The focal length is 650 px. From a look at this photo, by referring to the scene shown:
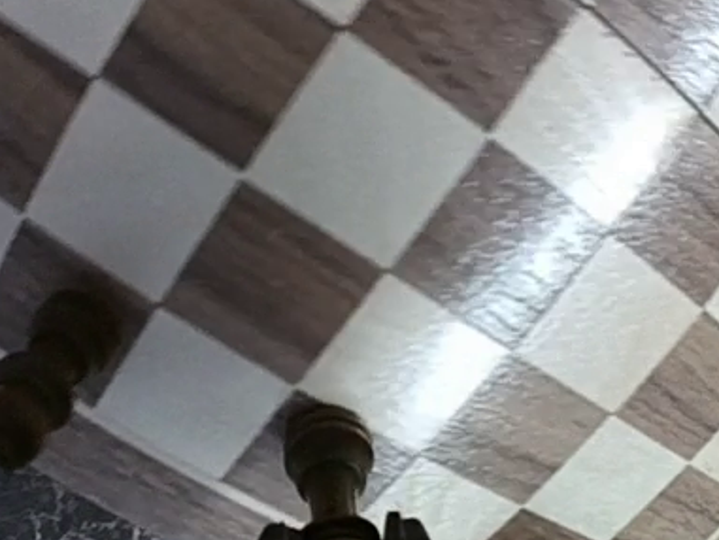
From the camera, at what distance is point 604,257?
0.384ft

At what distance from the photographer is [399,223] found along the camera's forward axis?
11.3cm

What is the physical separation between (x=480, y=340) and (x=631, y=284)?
3.2 cm

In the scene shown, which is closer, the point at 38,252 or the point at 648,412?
the point at 38,252

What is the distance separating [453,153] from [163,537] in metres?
0.108

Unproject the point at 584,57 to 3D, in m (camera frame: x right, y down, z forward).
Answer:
(0.039, -0.036, 0.102)

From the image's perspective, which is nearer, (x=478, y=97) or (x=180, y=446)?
(x=478, y=97)

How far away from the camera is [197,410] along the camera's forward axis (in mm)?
126

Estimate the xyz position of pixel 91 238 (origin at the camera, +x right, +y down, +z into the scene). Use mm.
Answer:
(-49, -5, 111)

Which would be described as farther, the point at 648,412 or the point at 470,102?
the point at 648,412

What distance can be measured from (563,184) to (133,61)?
0.077 metres

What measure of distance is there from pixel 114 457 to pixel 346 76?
3.65 inches

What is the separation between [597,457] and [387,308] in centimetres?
6.3

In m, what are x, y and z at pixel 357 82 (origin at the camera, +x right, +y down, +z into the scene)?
(0.000, -0.031, 0.103)

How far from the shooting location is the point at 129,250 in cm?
11.2

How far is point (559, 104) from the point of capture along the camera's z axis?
4.16 inches

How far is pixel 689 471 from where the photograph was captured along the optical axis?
14.1 cm

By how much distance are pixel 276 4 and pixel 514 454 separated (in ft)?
0.332

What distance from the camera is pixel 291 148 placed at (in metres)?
0.106

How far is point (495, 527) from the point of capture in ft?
0.468

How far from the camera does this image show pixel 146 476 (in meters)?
0.132
